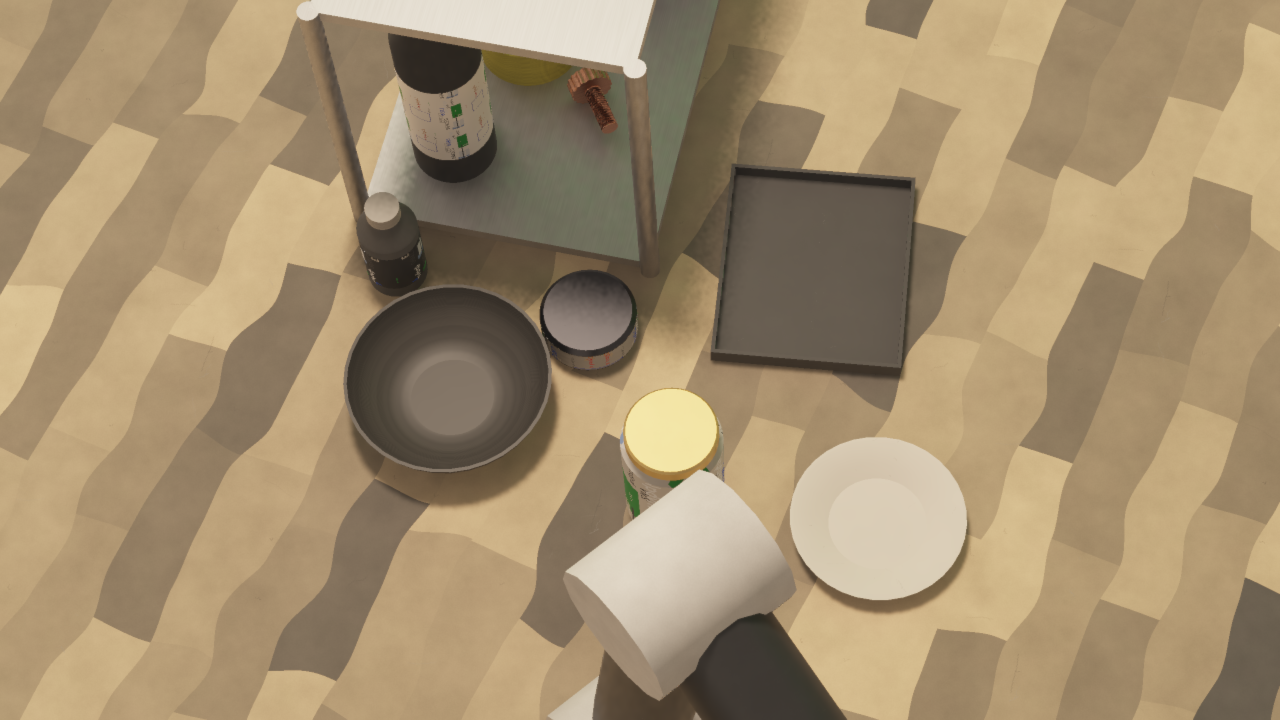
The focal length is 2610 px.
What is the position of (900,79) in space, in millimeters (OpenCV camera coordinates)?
(239, -257, 2396)

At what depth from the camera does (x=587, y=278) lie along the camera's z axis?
7.473 ft

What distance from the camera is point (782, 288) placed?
2.302m

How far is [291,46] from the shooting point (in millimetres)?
2439

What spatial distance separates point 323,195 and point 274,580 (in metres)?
0.374

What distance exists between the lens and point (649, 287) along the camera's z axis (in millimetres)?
2311

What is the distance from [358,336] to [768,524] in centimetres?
38.8

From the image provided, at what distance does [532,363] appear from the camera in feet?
7.405

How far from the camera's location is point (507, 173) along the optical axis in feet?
7.727

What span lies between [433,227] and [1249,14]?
2.551ft

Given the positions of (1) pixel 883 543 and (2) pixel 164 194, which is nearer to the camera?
(1) pixel 883 543

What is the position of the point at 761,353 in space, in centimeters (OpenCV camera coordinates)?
(10.5, -0.6, 225.9)

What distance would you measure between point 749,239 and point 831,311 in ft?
0.334

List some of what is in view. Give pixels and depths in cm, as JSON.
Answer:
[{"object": "plate", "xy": [878, 518], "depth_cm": 220.0}, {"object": "can", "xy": [589, 319], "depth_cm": 226.0}]

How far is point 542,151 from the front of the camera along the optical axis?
2364mm

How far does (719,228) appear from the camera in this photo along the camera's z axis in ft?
7.660

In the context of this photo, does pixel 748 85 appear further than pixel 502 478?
Yes
